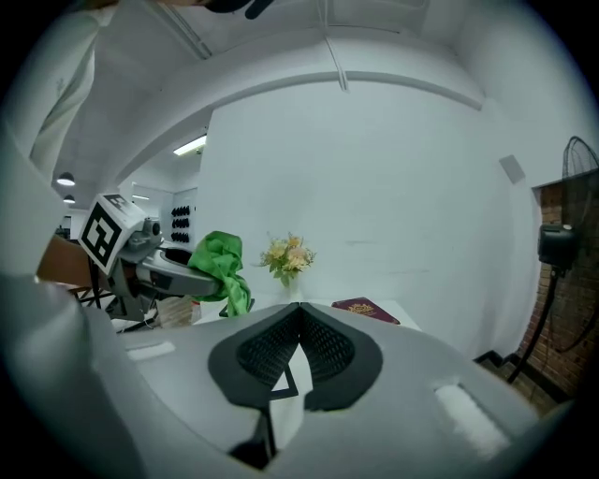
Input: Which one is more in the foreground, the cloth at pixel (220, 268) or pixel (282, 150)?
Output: the cloth at pixel (220, 268)
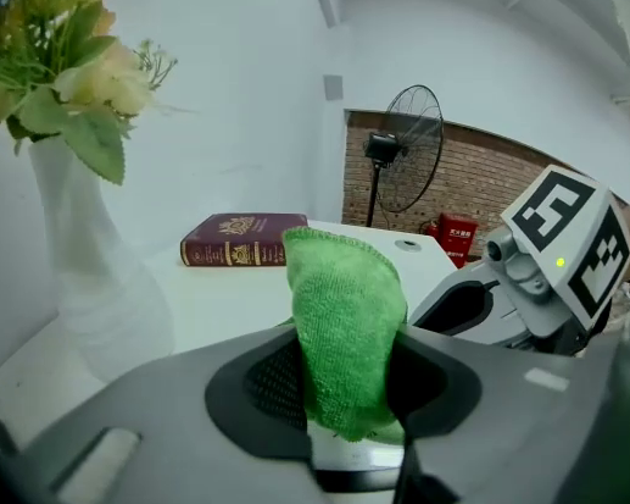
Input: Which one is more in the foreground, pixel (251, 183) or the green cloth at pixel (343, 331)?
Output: the green cloth at pixel (343, 331)
